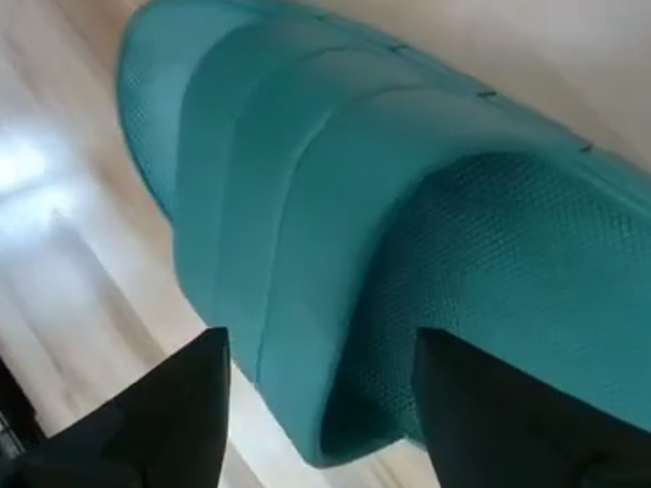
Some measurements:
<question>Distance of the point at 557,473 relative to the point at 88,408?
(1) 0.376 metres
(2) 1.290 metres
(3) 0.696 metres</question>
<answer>(1)</answer>
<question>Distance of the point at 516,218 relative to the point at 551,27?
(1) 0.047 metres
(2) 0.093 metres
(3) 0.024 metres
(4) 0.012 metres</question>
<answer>(1)</answer>
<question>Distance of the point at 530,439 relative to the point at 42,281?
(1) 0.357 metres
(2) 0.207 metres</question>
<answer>(1)</answer>
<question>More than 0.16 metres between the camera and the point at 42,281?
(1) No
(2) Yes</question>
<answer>(2)</answer>
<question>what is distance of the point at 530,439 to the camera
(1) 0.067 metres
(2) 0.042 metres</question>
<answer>(1)</answer>
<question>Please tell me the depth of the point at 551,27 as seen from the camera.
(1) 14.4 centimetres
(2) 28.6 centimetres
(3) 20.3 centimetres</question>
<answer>(1)</answer>
